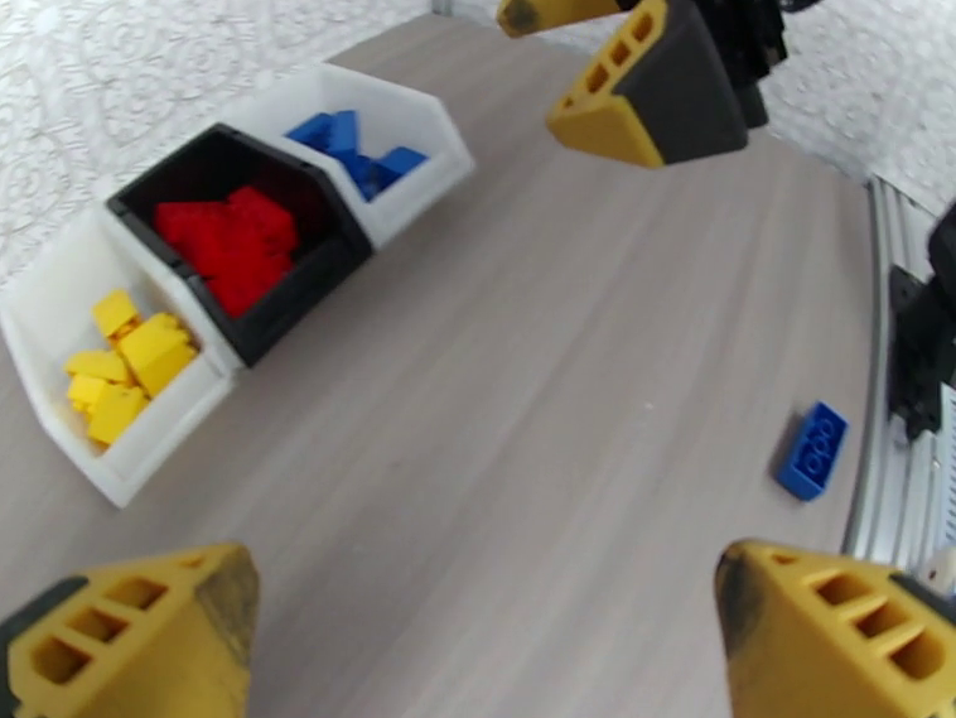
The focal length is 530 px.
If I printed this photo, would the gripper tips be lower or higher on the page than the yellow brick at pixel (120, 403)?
lower
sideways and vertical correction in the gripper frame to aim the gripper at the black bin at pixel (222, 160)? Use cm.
left by 21.1 cm, then up by 3.1 cm
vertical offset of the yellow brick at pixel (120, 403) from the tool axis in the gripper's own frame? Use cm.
down by 7.9 cm
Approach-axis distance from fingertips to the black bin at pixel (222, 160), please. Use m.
0.342 m
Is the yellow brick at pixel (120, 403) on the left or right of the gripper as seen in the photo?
left
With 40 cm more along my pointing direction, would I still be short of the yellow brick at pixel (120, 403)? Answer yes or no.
no
